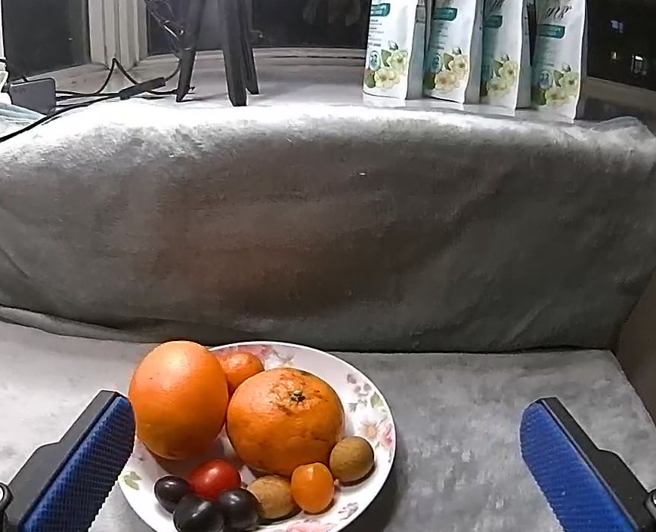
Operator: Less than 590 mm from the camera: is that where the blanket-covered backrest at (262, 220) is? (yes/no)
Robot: yes
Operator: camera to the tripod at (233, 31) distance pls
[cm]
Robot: 39.0 cm
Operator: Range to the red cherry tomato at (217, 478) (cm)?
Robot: 24.8 cm
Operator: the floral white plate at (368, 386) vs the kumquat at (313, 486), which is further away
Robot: the floral white plate
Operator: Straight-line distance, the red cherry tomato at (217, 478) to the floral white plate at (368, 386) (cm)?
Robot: 12.3 cm
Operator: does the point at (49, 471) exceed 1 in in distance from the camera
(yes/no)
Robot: yes
